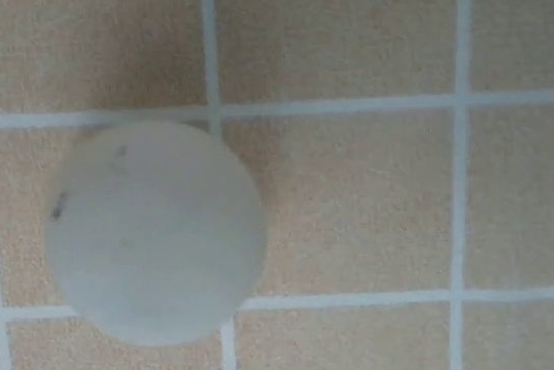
Question: For the ball at pixel (x=156, y=232), is its width over 70 mm?
Answer: no

